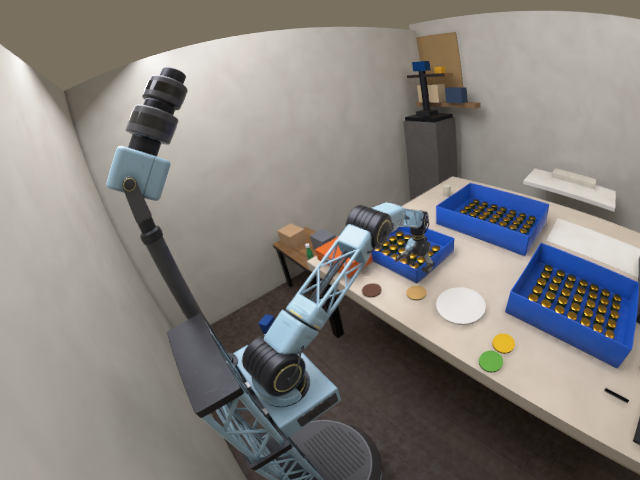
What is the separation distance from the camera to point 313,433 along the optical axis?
1.323m

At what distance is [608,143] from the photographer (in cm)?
177.5

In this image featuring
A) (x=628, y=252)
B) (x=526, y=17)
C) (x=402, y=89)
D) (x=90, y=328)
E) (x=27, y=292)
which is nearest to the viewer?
(x=27, y=292)

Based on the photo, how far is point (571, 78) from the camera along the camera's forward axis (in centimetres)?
181.5

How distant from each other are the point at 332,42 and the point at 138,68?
1848 millimetres

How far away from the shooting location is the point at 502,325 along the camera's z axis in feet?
3.735

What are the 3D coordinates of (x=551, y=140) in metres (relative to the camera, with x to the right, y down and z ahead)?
(2.553, -1.097, 2.349)

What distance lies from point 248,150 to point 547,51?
3226 millimetres

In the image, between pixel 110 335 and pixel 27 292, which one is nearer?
pixel 27 292

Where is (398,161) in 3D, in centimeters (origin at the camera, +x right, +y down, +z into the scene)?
(100.5, -100.5, 353.0)

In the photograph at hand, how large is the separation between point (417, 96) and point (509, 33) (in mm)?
1529

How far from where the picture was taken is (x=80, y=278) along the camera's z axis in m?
0.845

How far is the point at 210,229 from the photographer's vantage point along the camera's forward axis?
239.8 centimetres

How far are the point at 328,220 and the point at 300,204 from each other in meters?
0.425

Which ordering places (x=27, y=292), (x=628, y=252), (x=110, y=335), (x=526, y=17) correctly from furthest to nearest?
(x=526, y=17)
(x=628, y=252)
(x=110, y=335)
(x=27, y=292)

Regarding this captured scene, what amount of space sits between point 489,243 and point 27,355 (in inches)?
86.28

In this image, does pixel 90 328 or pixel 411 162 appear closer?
pixel 90 328

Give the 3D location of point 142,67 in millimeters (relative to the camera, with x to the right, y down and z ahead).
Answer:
(-1329, -1292, 1616)

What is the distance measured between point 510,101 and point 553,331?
2.780 meters

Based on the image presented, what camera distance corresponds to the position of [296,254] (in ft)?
8.234

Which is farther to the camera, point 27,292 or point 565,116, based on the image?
point 565,116

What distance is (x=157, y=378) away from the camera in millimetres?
1166

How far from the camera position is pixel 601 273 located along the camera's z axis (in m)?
1.046
